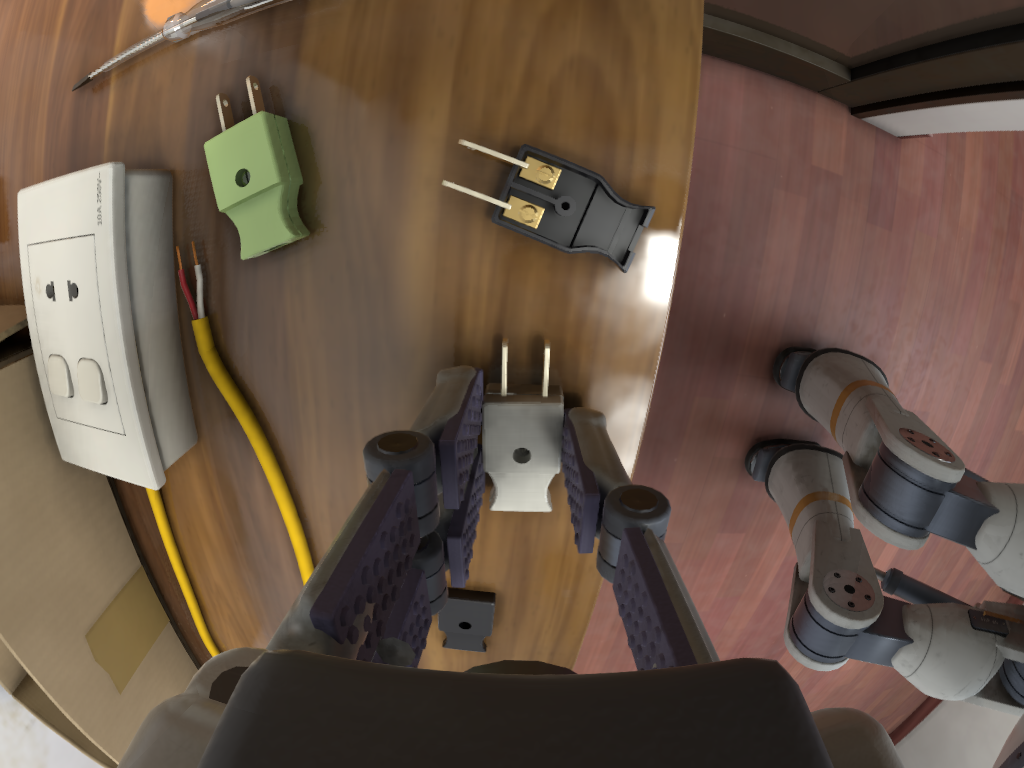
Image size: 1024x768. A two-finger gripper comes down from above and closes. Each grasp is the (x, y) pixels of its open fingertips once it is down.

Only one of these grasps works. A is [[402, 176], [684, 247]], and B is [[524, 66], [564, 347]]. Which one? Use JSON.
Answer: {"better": "A", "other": "blocked"}

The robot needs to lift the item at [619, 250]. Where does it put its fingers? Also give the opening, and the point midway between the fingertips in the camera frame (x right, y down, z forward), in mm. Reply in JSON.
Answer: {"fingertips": [[516, 272], [578, 128]], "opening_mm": 48, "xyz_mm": [10, -54, 128]}

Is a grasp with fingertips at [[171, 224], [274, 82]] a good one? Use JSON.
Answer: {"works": false, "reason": "slips"}

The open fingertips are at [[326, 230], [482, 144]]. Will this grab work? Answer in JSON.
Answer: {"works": false, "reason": "misses"}

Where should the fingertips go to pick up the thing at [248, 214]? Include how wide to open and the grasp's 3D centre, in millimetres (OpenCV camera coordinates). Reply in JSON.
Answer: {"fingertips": [[214, 214], [328, 159]], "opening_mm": 48, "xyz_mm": [-79, -64, 126]}

